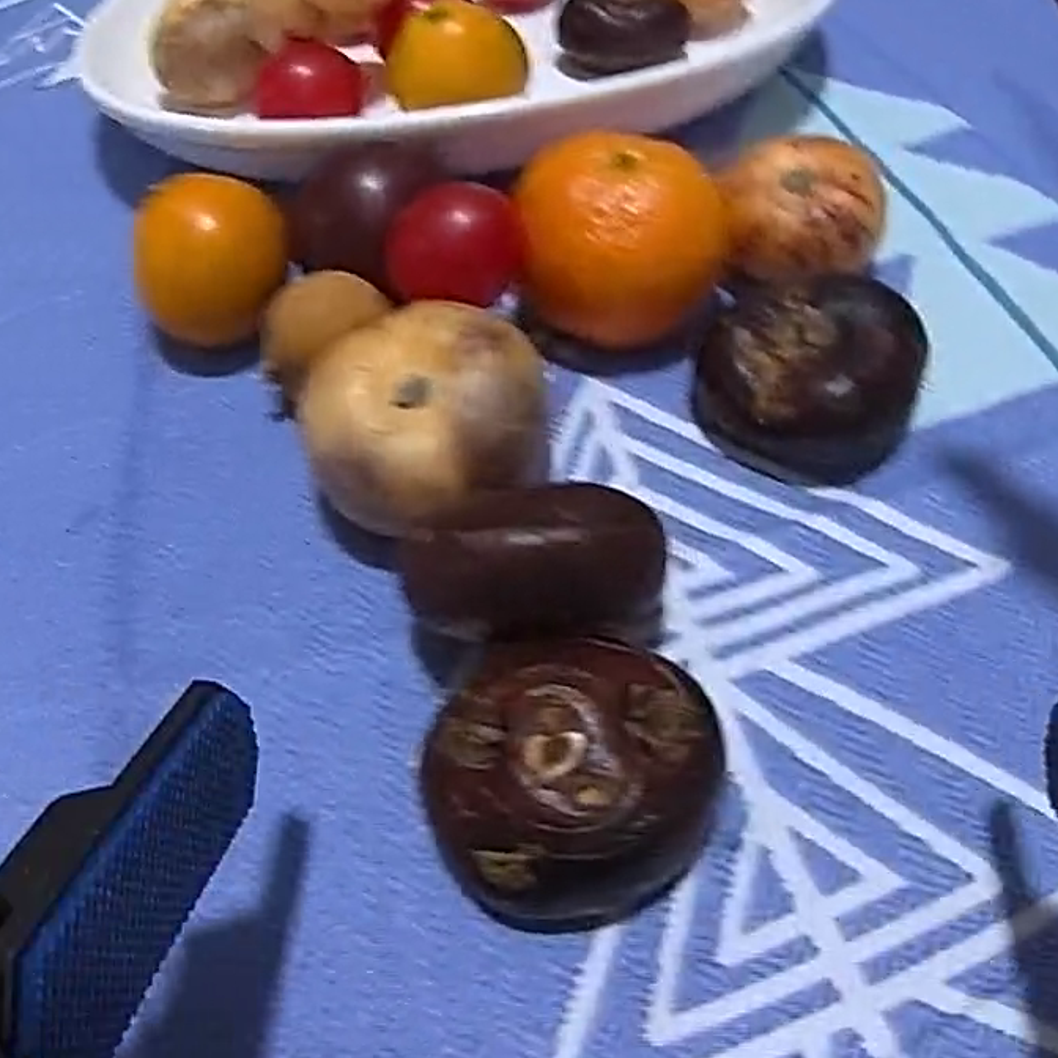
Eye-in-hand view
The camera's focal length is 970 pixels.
Q: For my lab report, what is the width of the orange at (624, 221)?
A: 0.042 m
Q: Quick one: the orange at (624, 221) or the tan round fruit at (422, 413), which is farther out from the camera?
A: the orange
